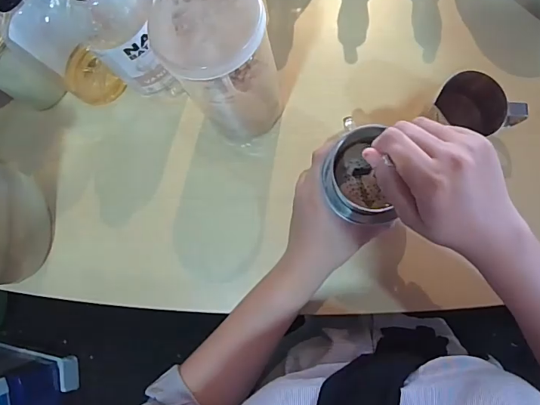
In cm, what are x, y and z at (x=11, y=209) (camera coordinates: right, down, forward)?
(-32.1, 1.7, 50.7)

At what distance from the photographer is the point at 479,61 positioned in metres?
0.498

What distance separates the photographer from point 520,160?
484 millimetres

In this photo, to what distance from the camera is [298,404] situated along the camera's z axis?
0.993ft

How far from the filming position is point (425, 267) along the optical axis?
48.3cm

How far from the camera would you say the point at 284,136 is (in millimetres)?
517

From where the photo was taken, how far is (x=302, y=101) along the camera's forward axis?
1.704 ft

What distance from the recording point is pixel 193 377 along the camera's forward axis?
1.465ft

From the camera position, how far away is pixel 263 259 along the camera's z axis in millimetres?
502

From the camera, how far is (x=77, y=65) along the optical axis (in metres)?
0.534
